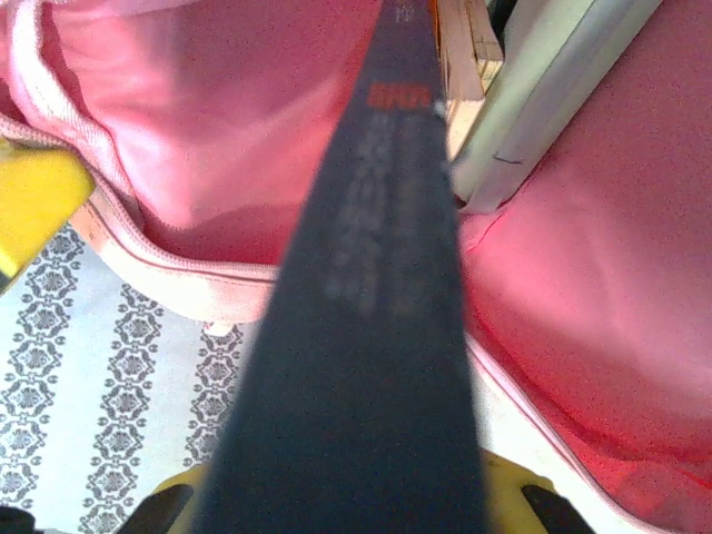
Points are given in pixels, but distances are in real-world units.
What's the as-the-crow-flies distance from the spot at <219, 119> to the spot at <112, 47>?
4.2cm.
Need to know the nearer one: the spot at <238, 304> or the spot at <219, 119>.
The spot at <219, 119>.
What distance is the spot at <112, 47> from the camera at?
15.2cm.
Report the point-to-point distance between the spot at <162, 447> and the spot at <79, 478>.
12.2cm.
